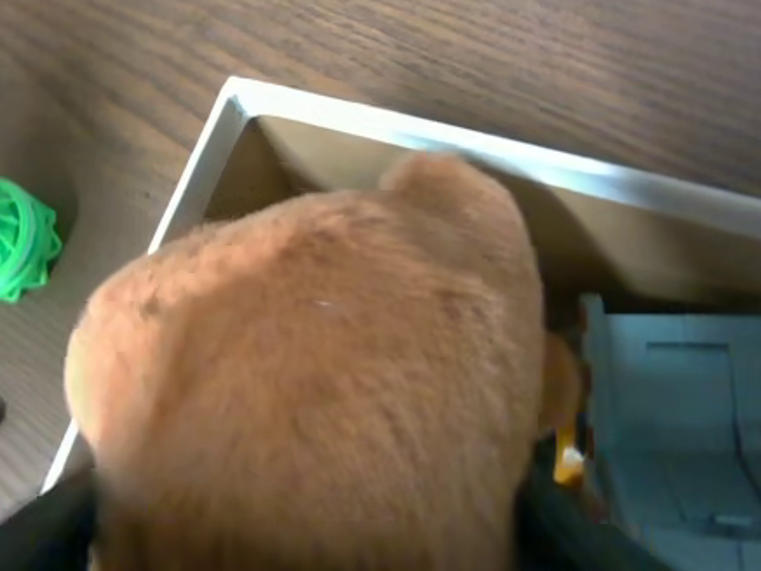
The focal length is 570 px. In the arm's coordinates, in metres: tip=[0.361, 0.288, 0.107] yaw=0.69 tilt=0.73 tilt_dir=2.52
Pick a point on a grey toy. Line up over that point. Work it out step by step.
Grey toy: at (707, 422)
Going straight down, the gripper lands at: (308, 485)
Error right in the picture ≈ 0.081 m
Error up in the picture ≈ 0.011 m
Picture right, in the arm's axes = (cos(yaw), sin(yaw)) = (cos(0.69), sin(0.69)) = (0.771, 0.637)
Picture up, in the arm's axes = (-sin(yaw), cos(yaw)) = (-0.637, 0.771)
Move = error right * picture right + error up * picture up = 0.081 * (0.771, 0.637) + 0.011 * (-0.637, 0.771) = (0.055, 0.060) m
Target = tip + move = (0.361, 0.288) + (0.055, 0.060) = (0.416, 0.348) m
Distance to move = sqrt(0.055^2 + 0.060^2) = 0.081 m
Lined up before the move (within 0.02 m)? 0.081 >= 0.02, so no
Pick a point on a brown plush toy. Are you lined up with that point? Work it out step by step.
Brown plush toy: at (316, 385)
Going straight down, the gripper lands at: (308, 485)
Error right in the picture ≈ 0.006 m
Error up in the picture ≈ 0.014 m
Picture right, in the arm's axes = (cos(yaw), sin(yaw)) = (cos(0.69), sin(0.69)) = (0.771, 0.637)
Picture up, in the arm's axes = (-sin(yaw), cos(yaw)) = (-0.637, 0.771)
Move = error right * picture right + error up * picture up = 0.006 * (0.771, 0.637) + 0.014 * (-0.637, 0.771) = (-0.004, 0.015) m
Target = tip + move = (0.361, 0.288) + (-0.004, 0.015) = (0.357, 0.303) m
Distance to move = sqrt((-0.004)^2 + 0.015^2) = 0.016 m
Lined up (within 0.02 m)? 0.016 < 0.02, so yes
